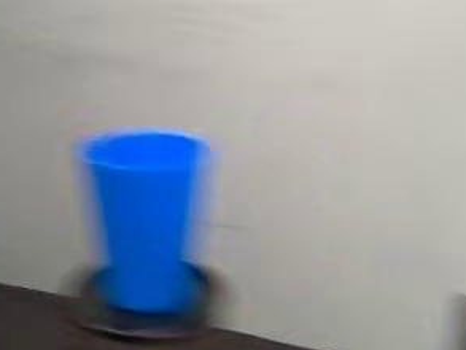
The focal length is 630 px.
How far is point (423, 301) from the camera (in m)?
0.697
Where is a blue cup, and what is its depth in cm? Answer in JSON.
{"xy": [143, 172], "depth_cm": 28.3}
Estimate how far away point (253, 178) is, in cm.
72.1
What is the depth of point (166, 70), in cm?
71.8
